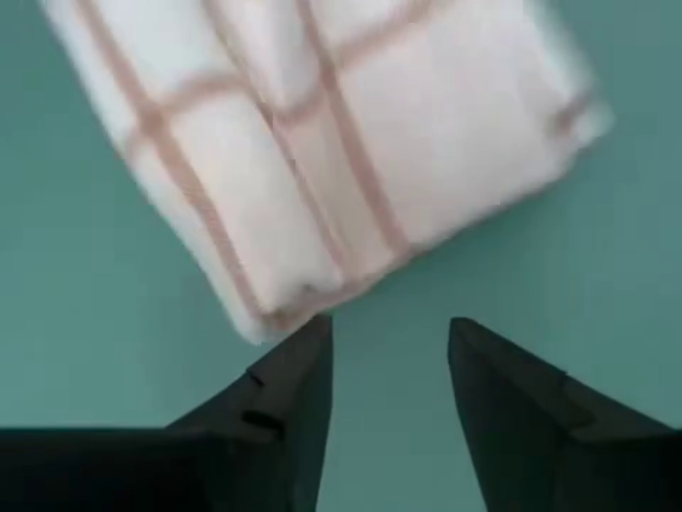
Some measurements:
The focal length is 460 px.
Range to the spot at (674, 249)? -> Roughly 0.13 m
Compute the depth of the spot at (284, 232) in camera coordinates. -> Roughly 0.12 m
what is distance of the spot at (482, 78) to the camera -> Roughly 0.12 m
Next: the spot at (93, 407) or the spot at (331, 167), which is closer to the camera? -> The spot at (331, 167)
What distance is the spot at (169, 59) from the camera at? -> Roughly 0.12 m
